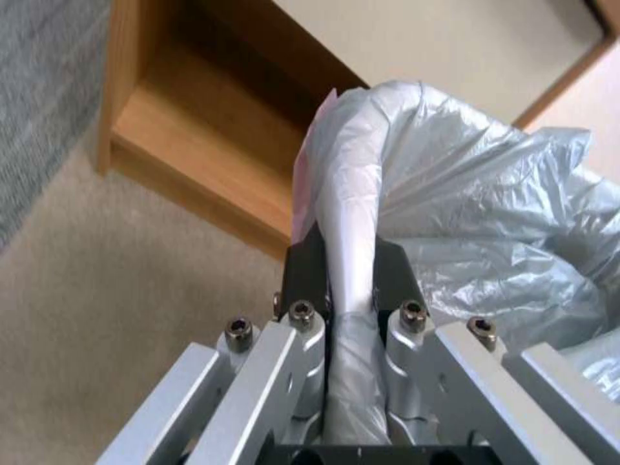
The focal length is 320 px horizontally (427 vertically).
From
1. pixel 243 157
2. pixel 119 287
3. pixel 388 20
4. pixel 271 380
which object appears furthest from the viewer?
pixel 243 157

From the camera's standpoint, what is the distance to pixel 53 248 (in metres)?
0.35

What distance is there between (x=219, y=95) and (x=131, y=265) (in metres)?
0.23

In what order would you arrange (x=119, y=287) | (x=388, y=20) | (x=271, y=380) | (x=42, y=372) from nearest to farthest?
1. (x=271, y=380)
2. (x=388, y=20)
3. (x=42, y=372)
4. (x=119, y=287)

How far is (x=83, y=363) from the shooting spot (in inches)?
12.87

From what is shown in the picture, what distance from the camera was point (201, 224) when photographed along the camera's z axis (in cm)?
46.9

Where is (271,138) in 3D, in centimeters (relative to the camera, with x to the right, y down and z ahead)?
(-6.4, -11.7, 52.8)

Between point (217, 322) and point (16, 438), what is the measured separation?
20.5 cm

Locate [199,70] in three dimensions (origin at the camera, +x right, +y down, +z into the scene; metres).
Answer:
(-0.174, -0.191, 0.496)

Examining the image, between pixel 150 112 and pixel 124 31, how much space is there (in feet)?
0.38

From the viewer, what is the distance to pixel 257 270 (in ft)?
1.62

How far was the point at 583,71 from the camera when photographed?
0.927 ft

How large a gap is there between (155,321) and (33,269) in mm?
130

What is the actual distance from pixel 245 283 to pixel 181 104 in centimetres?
21.3

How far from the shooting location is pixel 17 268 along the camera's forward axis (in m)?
0.33

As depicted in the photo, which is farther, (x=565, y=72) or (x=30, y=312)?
(x=30, y=312)

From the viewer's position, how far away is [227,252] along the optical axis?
1.558 feet

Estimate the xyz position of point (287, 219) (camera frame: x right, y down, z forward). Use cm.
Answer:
(-3.4, -1.4, 47.5)

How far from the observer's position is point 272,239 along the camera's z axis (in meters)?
0.49

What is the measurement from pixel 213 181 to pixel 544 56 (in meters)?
0.38

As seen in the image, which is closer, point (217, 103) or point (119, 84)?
point (119, 84)

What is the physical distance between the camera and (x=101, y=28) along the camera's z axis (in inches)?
20.09
